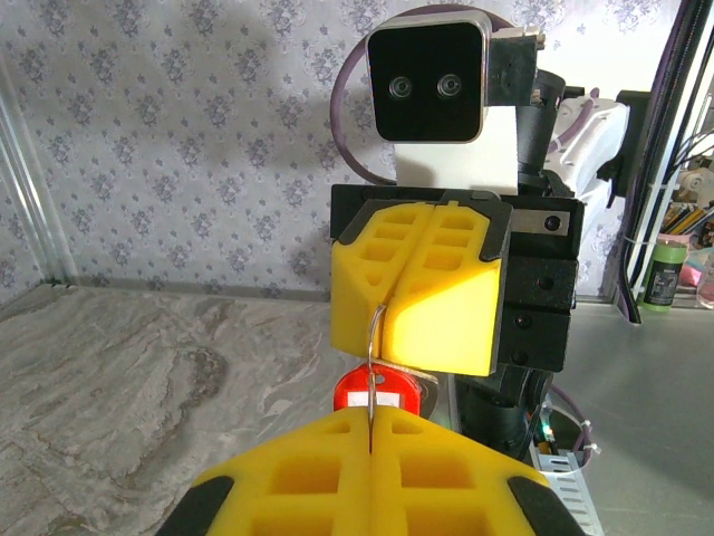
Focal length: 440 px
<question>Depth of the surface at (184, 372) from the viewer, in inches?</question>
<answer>About 22.7 in.</answer>
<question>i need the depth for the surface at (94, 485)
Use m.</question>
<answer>About 0.429 m.</answer>
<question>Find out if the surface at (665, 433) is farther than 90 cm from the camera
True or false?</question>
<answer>False.</answer>
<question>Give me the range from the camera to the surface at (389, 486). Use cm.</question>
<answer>About 6.2 cm.</answer>
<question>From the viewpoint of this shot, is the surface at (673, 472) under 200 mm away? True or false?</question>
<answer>False.</answer>
